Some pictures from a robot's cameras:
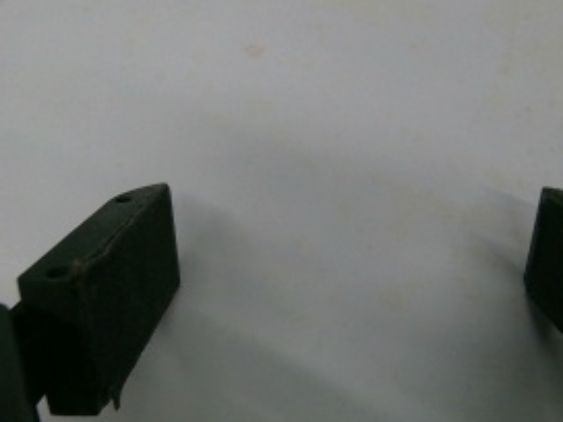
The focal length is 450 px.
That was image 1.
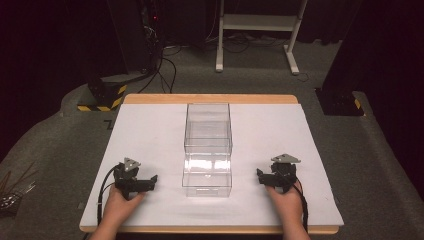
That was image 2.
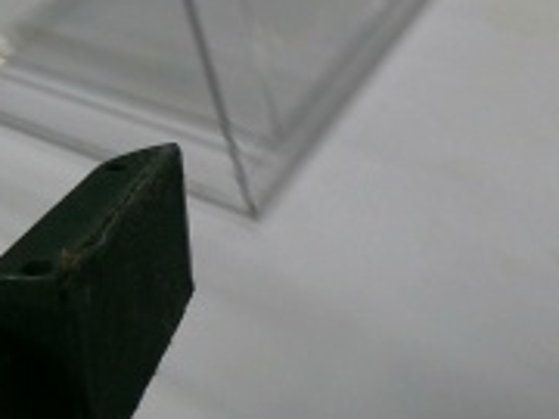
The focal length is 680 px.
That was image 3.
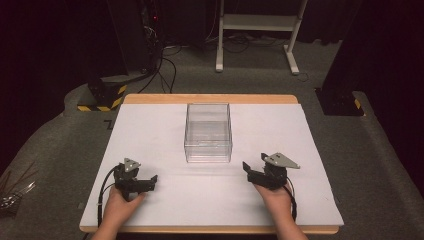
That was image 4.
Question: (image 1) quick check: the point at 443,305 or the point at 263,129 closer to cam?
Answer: Should be the point at 443,305.

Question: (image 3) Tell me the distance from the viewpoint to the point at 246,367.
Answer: Around 0.175 metres.

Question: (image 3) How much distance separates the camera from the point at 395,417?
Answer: I'd say 0.159 metres.

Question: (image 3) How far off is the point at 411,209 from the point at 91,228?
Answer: I'd say 0.135 metres.

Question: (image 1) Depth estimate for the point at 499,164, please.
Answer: Depth: 0.116 metres.

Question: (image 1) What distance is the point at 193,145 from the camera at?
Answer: It's roughly 0.122 metres from the lens.

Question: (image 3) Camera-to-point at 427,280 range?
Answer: 0.181 metres, roughly.

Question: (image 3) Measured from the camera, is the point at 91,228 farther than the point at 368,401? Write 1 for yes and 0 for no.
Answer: 0

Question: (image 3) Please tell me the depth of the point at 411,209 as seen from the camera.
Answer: Depth: 0.198 metres.

